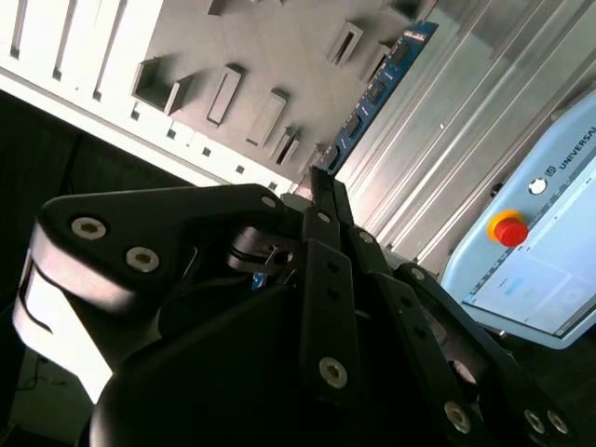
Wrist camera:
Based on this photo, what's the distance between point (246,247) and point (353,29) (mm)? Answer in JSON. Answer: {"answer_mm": 264}
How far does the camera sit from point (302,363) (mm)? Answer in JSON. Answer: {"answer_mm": 67}
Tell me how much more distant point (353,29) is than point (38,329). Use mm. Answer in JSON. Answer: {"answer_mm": 225}
